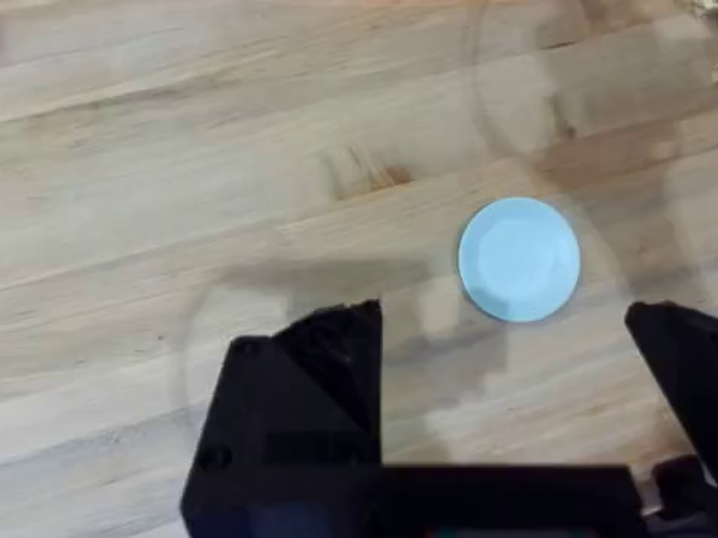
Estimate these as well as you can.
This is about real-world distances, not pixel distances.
How far do you reckon the point at (x=391, y=45) is from the point at (x=582, y=206)? A rough figure will do.
Approximately 23 centimetres
how far is it the point at (x=626, y=147) to the point at (x=325, y=100)
A rough figure will do.
Approximately 29 centimetres
Length of the straight line joining the point at (x=299, y=32) and the point at (x=178, y=141)? A rough figure will do.
Approximately 15 centimetres
Guess how far the point at (x=391, y=45) is from the lens. A rough figure will do.
Approximately 50 centimetres
